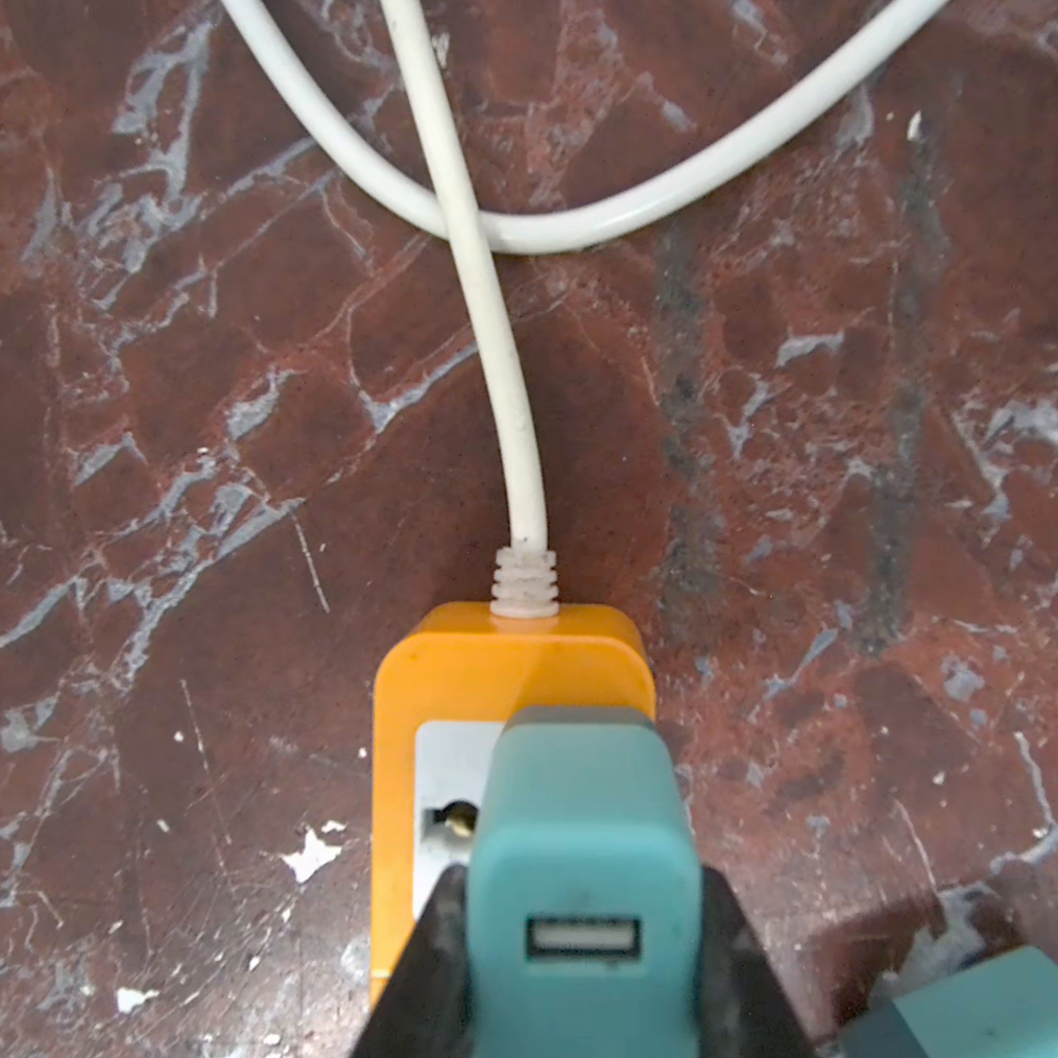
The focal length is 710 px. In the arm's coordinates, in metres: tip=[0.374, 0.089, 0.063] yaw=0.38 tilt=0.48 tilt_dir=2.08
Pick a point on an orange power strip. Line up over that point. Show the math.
Orange power strip: pixel (518, 658)
Going straight down, the gripper lands at: (562, 899)
Error right in the image ≈ -0.010 m
Error up in the image ≈ 0.024 m
Image right, in the arm's axes = (cos(yaw), sin(yaw)) = (cos(0.38), sin(0.38)) = (0.929, 0.371)
Image up, in the arm's axes = (-sin(yaw), cos(yaw)) = (-0.371, 0.929)
Move = error right × image right + error up × image up = -0.010 × (0.929, 0.371) + 0.024 × (-0.371, 0.929) = (-0.018, 0.019) m
New position = tip + move = (0.374, 0.089) + (-0.018, 0.019) = (0.356, 0.108) m
Distance to move = √((-0.018)² + 0.019²) = 0.026 m
Lined up before moving (within 0.02 m)? 0.026 ≥ 0.02, so no
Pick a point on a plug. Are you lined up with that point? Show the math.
Plug: pixel (577, 818)
Going straight down, the gripper lands at: (562, 899)
Error right in the image ≈ 0.003 m
Error up in the image ≈ 0.017 m
Image right, in the arm's axes = (cos(yaw), sin(yaw)) = (cos(0.38), sin(0.38)) = (0.929, 0.371)
Image up, in the arm's axes = (-sin(yaw), cos(yaw)) = (-0.371, 0.929)
Move = error right × image right + error up × image up = 0.003 × (0.929, 0.371) + 0.017 × (-0.371, 0.929) = (-0.004, 0.017) m
New position = tip + move = (0.374, 0.089) + (-0.004, 0.017) = (0.370, 0.106) m
Distance to move = √((-0.004)² + 0.017²) = 0.017 m
Lined up (within 0.02 m)? 0.017 < 0.02, so yes
